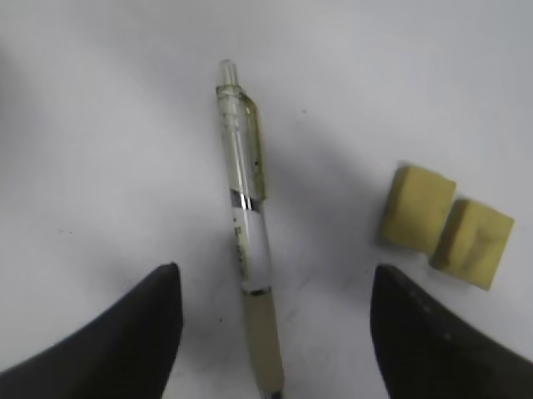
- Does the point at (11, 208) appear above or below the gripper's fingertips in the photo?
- above
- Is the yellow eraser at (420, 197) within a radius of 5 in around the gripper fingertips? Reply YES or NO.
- YES
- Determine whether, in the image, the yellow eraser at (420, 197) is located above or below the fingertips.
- above
